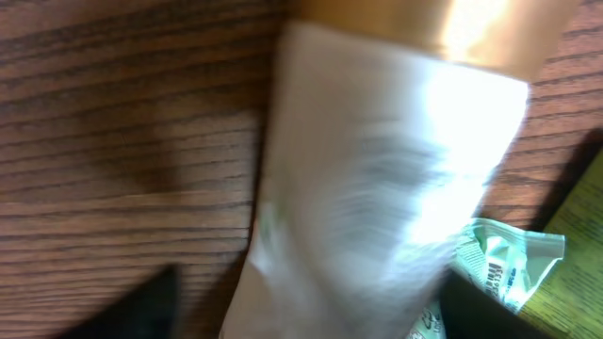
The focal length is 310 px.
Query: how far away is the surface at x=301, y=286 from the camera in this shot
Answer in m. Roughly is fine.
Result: About 0.11 metres.
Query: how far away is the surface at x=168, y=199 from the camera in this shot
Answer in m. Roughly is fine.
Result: About 0.11 metres.
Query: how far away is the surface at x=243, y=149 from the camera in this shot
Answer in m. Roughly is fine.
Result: About 0.11 metres.
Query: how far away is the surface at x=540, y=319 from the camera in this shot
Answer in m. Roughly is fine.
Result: About 0.13 metres.
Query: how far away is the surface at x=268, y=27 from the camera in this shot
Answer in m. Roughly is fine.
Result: About 0.09 metres.
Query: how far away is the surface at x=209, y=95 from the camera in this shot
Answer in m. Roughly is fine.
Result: About 0.10 metres.
